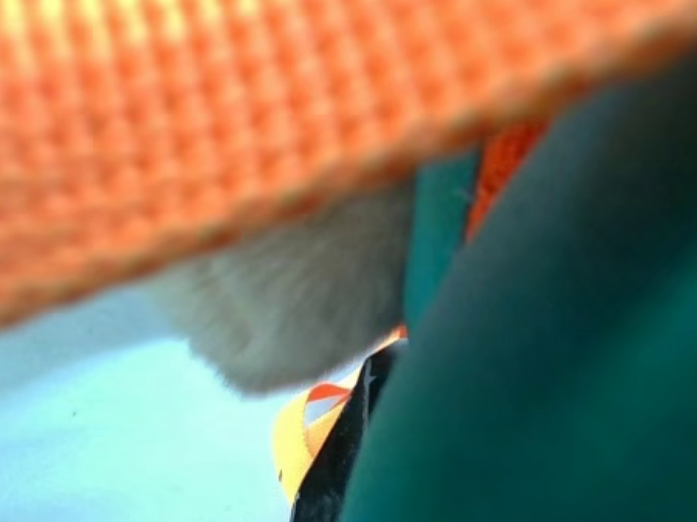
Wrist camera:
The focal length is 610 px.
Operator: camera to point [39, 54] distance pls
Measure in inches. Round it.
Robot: It's roughly 2 inches from the lens.
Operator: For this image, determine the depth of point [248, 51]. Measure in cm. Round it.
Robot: Depth: 5 centimeters.
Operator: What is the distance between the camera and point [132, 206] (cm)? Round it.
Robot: That's 4 centimeters.
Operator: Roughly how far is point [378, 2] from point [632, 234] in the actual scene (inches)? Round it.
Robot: Roughly 1 inch in a straight line.
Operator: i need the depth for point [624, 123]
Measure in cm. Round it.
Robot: Somewhere near 4 centimeters.
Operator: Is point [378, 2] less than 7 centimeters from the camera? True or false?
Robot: True.
